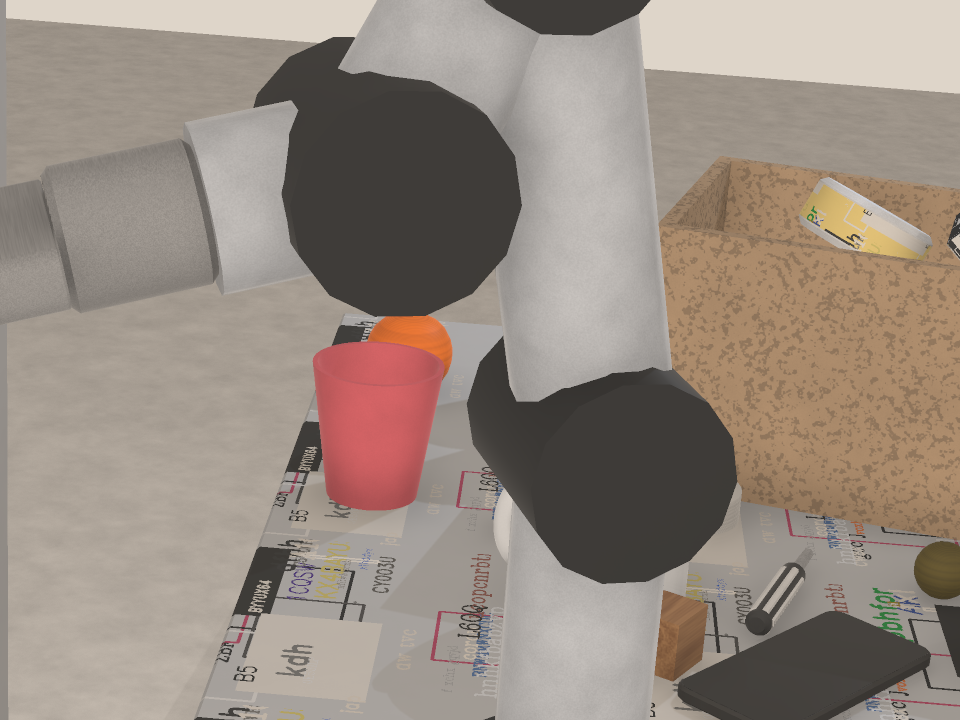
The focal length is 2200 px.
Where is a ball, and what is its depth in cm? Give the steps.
Pixel: (939, 570)
Edges: (937, 542), (937, 597)
Size in pixels = 597 - 542 = 55 px
True size ≈ 3.1 cm
Depth = focal length × true size / size in pixels = 2200 × 3.1 / 55 = 124.0 cm
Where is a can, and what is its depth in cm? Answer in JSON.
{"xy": [860, 223], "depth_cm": 139.8}
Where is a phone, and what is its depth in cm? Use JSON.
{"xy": [805, 672], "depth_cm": 114.9}
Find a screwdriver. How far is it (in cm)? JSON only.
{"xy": [777, 595], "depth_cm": 121.9}
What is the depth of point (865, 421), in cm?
134.4
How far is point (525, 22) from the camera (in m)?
0.811
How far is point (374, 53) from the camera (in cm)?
83.1
